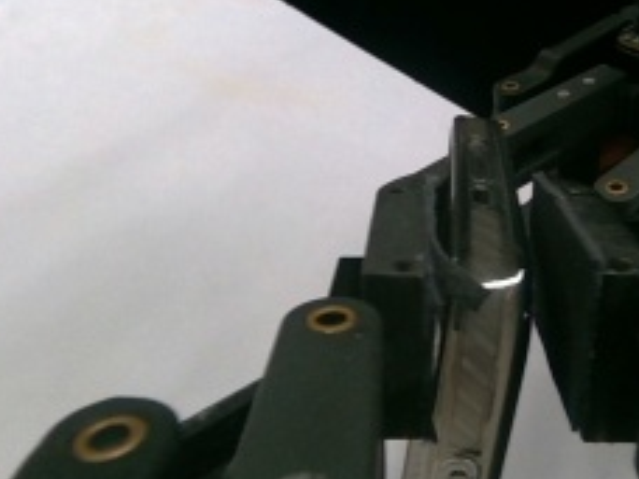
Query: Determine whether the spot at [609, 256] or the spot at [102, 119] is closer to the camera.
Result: the spot at [609, 256]
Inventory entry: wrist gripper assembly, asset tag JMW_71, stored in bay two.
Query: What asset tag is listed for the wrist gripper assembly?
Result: The asset tag listed is JMW_71.
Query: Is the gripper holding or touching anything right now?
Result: A long, narrow object with a shiny greyish face and dark edges is between its jaws, and it seems to be touching one of them.
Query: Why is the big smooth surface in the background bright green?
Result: It isn't green; it's whitish.
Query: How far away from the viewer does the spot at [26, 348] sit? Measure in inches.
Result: 10.0 inches
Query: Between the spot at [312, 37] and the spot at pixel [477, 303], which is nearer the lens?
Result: the spot at pixel [477, 303]
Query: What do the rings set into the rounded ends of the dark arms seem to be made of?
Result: They seem to be made of a brass-coloured metal.
